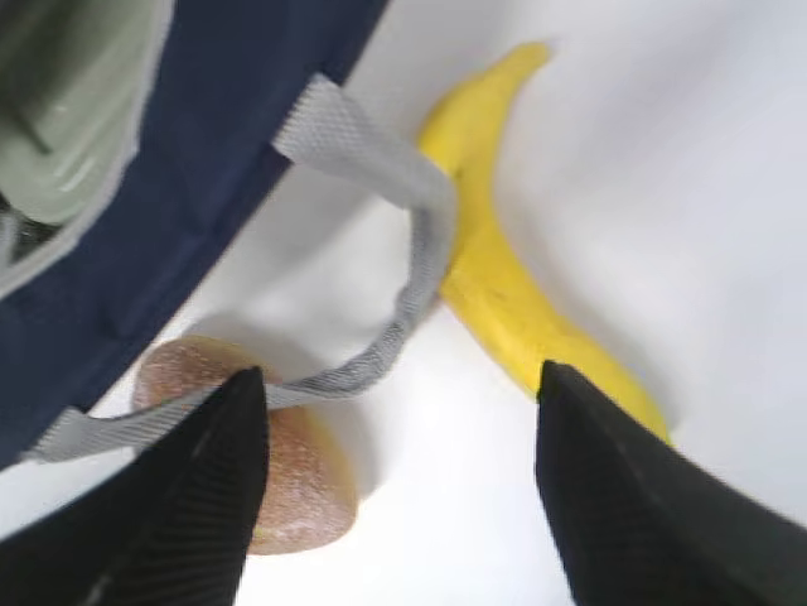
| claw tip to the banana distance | 14.9 centimeters |
